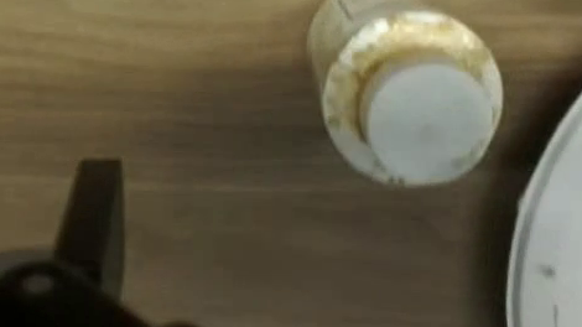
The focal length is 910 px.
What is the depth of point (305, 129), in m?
0.292
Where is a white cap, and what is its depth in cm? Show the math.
Location: (426, 113)
Edge pixels: (360, 127), (495, 114)
Size in the image = √((495 - 360)² + (127 - 114)²) = 136 px
Actual size ≈ 2.8 cm
Depth = focal length × actual size / size in the image = 910 × 2.8 / 136 = 18.7 cm
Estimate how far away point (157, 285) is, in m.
0.307
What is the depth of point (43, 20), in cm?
29.1
